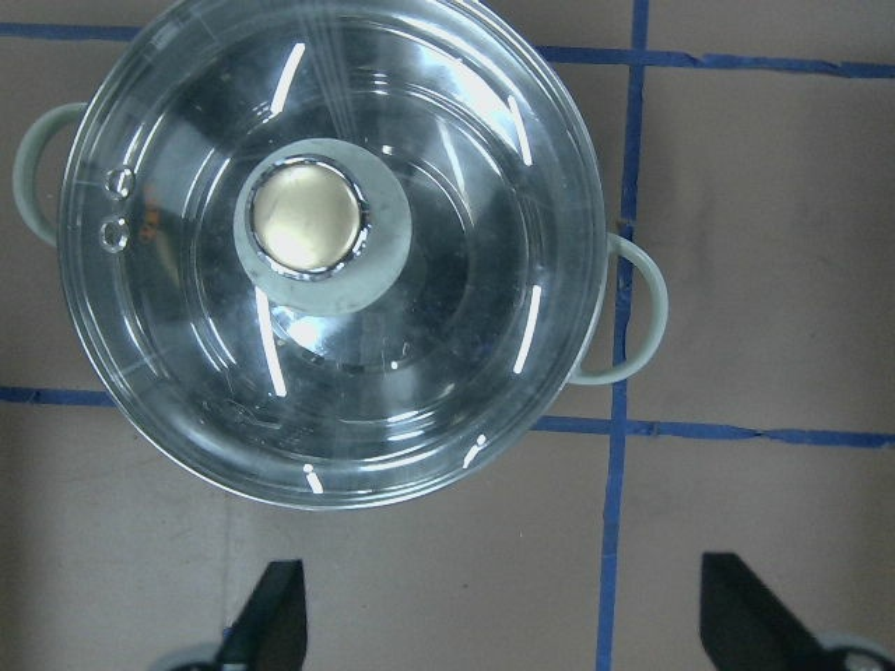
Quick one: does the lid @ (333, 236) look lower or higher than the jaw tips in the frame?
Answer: higher
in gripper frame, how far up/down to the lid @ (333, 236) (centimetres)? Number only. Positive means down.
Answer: -8.4
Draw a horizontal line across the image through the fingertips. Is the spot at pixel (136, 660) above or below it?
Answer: below
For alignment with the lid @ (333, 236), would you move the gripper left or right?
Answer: left
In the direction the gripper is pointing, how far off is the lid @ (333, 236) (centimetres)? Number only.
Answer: 7.5
